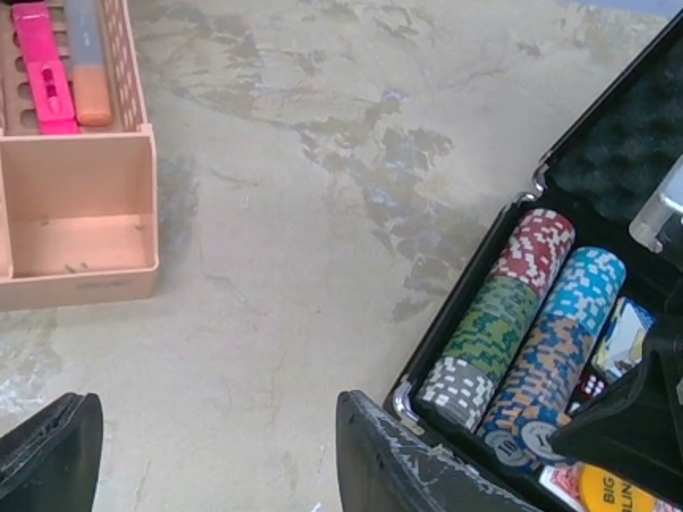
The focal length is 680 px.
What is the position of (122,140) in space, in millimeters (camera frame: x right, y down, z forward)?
(-121, -64, 366)

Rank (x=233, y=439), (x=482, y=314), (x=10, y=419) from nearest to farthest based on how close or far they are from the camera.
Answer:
(x=10, y=419)
(x=233, y=439)
(x=482, y=314)

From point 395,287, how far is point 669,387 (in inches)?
8.36

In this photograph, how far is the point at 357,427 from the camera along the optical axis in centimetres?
12.1

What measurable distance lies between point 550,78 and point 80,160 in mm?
437

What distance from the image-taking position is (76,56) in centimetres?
46.6

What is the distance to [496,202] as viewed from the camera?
0.551m

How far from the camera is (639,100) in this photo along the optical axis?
46.7 centimetres

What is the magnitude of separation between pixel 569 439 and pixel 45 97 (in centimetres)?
38.5

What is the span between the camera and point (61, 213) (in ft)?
1.367

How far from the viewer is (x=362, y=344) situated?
17.96 inches

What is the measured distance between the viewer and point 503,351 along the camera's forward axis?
0.435 meters

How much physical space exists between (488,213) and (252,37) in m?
0.233

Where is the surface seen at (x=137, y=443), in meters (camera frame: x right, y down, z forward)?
(-0.119, 0.108, 0.379)

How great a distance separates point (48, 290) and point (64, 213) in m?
0.063

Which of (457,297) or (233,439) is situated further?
(457,297)

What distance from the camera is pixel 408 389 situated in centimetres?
41.5

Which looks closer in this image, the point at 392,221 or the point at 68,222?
the point at 68,222

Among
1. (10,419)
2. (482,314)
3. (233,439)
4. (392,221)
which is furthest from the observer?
(392,221)

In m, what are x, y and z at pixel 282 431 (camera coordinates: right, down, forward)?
(-0.037, 0.108, 0.411)

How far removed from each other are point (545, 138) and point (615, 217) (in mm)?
113

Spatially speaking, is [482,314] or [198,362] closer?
[198,362]

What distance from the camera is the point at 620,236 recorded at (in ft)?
1.687
